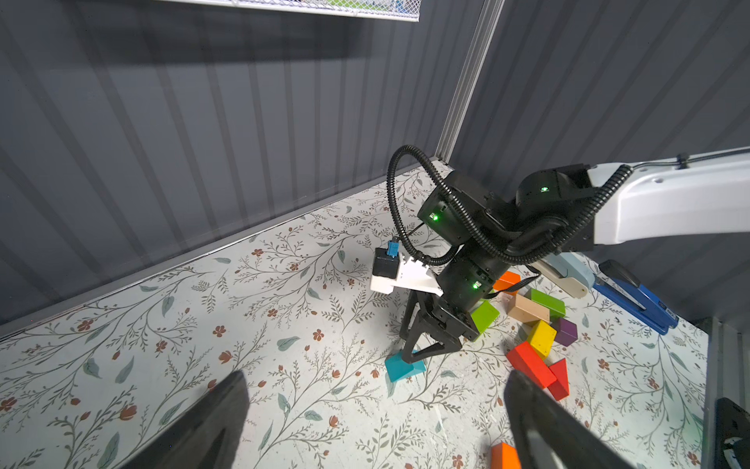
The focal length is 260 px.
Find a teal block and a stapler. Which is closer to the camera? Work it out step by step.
Teal block: at (399, 368), depth ≈ 37.3 cm
Stapler: at (618, 284), depth ≈ 52.7 cm
Comparison: 37.3 < 52.7
Closer to the camera: teal block
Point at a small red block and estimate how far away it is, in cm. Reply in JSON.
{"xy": [522, 357], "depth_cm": 39.9}
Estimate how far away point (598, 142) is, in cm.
59.1
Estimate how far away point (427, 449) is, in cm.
32.7
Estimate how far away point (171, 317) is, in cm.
38.8
